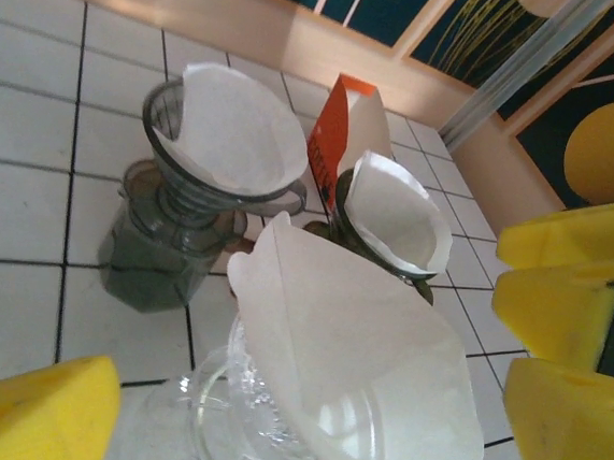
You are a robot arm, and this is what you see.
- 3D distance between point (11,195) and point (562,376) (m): 0.407
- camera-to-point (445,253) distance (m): 0.318
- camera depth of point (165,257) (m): 0.299
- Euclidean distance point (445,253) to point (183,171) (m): 0.198
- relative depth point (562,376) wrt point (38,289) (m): -0.242
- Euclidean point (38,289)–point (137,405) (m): 0.116
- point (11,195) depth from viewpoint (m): 0.353
